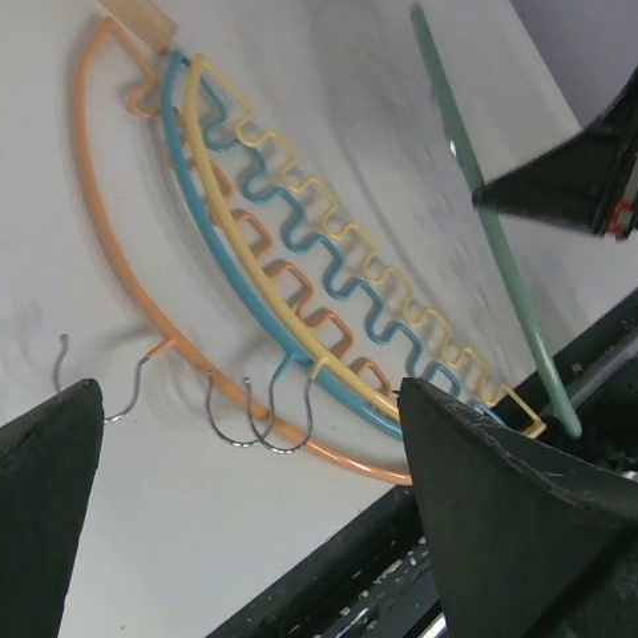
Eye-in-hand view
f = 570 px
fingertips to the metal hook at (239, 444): 22.2 cm
